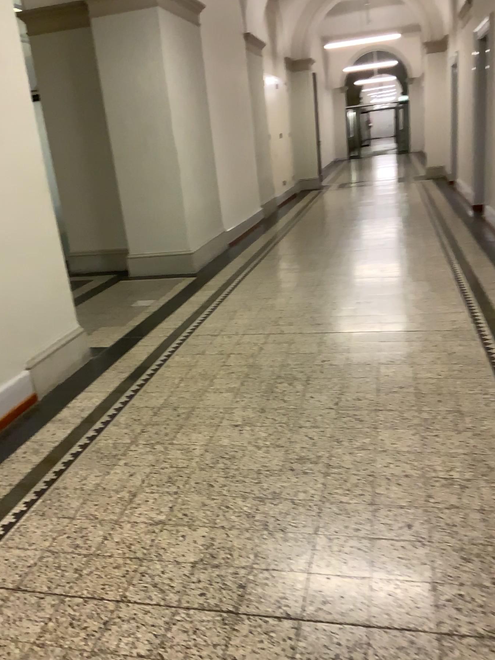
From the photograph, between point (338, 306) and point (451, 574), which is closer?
point (451, 574)

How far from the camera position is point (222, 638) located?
177 cm

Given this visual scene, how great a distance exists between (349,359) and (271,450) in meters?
1.14

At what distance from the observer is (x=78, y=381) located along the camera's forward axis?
12.5 ft

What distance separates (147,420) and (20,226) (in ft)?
4.58

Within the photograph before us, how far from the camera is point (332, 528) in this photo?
2.19m

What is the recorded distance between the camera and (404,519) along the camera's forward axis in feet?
7.18

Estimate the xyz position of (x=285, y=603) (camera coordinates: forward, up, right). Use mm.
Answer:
(1874, -856, 120)

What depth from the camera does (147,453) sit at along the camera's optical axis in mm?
2860

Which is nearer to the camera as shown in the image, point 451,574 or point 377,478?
point 451,574

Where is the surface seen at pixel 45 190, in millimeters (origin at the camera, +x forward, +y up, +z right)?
(3733, 892, -1296)

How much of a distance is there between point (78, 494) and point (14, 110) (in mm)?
2238

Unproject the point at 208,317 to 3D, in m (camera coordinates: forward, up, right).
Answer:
(4.85, 0.10, -0.32)

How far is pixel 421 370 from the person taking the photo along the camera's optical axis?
344 cm

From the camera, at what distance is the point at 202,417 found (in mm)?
3166

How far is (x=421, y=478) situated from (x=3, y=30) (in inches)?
125

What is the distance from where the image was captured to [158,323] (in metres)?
4.84

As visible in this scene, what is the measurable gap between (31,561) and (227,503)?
2.51 feet

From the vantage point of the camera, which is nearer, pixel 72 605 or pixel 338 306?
pixel 72 605

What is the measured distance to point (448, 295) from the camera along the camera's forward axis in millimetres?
4714

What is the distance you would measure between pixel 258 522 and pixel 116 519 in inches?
22.5

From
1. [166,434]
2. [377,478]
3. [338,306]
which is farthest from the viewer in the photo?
[338,306]

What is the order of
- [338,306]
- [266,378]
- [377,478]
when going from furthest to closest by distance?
[338,306], [266,378], [377,478]
